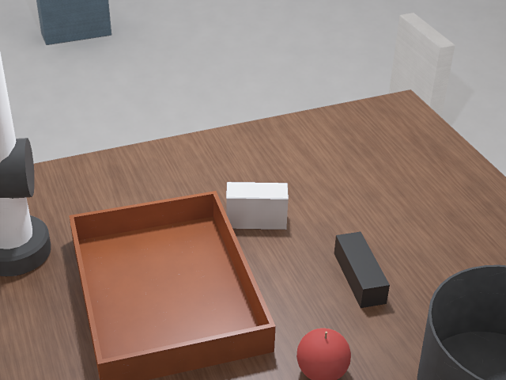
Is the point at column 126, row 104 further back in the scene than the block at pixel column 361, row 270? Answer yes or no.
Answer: Yes
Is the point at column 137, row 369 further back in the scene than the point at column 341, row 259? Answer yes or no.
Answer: No
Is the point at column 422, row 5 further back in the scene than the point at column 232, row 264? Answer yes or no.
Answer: Yes
